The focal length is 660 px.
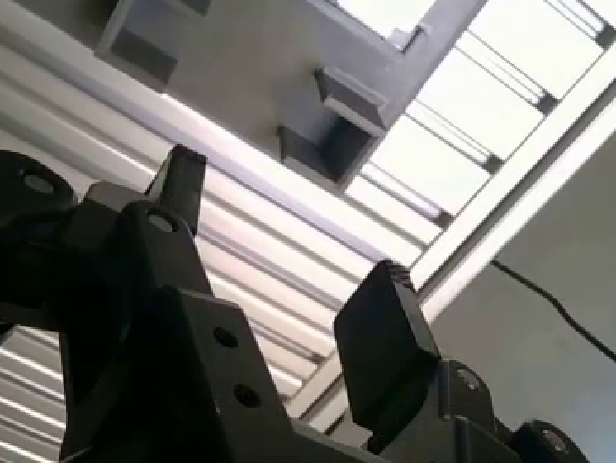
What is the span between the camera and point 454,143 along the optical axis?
1.143 ft

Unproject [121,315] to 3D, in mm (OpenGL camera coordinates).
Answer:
(-29, -13, -99)

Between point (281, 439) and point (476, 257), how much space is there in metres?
0.323

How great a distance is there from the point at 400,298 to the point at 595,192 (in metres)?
1.325

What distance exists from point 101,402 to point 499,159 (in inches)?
11.84

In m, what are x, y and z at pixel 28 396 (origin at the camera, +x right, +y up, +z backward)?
(-0.184, -0.108, -0.414)

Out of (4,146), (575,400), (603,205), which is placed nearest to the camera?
(4,146)

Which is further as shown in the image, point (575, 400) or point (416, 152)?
point (575, 400)

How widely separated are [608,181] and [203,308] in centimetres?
138.5

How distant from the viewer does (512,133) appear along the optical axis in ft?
1.139

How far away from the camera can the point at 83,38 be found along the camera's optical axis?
11.99 inches

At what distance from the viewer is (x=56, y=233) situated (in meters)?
0.103

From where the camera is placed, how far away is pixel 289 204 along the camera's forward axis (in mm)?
358

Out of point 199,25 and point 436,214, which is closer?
point 199,25

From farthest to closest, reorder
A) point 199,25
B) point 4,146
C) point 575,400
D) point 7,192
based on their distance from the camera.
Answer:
1. point 575,400
2. point 4,146
3. point 199,25
4. point 7,192

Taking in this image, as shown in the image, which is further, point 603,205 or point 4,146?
point 603,205

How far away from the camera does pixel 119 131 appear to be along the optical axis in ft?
1.082

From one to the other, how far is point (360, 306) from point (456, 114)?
0.216 metres

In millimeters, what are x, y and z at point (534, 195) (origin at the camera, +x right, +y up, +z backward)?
(122, 19, -364)

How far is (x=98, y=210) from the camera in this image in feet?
0.372

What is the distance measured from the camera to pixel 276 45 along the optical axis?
0.308 m

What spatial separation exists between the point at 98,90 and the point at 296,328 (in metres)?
0.180

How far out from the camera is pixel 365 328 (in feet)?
0.467
